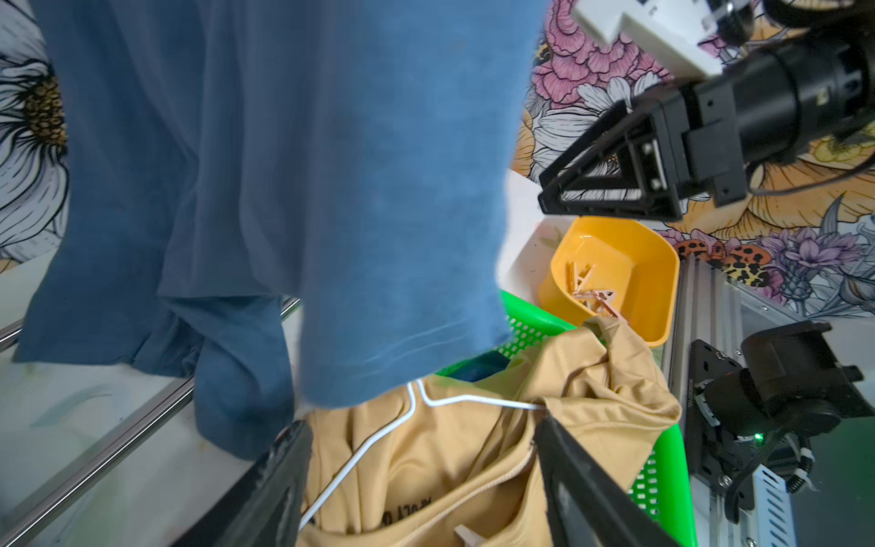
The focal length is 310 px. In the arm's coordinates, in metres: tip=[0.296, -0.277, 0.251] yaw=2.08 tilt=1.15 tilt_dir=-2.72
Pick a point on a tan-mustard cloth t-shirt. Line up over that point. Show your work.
Tan-mustard cloth t-shirt: at (451, 472)
Going straight down, the gripper lands at: (388, 484)
Offset right in the image ≈ 0.046 m
Offset up in the image ≈ 0.009 m
Image right, in the arm's axes = (cos(yaw), sin(yaw)) = (cos(2.08), sin(2.08)) = (-0.487, 0.873)
Image up, in the arm's axes = (-sin(yaw), cos(yaw)) = (-0.873, -0.487)
Move = offset right · image right + offset up · image up = 0.046 · (-0.487, 0.873) + 0.009 · (-0.873, -0.487) = (-0.030, 0.036) m
New position = tip + move = (0.296, -0.277) + (-0.030, 0.036) = (0.266, -0.241) m
Length of the move = √((-0.030)² + 0.036²) = 0.047 m
Already lined up (within 0.02 m)? 0.047 ≥ 0.02, so no
